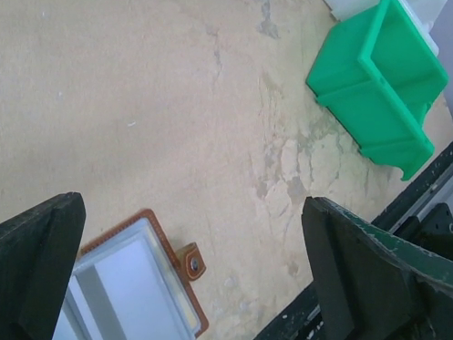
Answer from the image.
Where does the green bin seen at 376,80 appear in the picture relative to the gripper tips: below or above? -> above
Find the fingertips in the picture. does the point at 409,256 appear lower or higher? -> lower
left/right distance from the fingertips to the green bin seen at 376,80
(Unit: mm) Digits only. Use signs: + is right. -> 163
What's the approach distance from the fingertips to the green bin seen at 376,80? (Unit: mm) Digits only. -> 207
